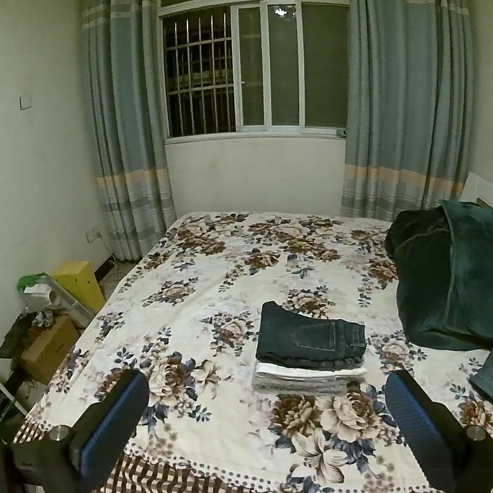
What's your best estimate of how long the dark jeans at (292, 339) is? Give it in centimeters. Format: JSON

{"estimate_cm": 29.2}

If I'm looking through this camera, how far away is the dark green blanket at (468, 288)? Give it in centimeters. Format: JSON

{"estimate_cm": 82.7}

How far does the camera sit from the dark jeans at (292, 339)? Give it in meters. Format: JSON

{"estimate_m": 0.779}

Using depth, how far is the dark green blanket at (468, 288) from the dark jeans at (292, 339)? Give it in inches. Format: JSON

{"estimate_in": 25.7}

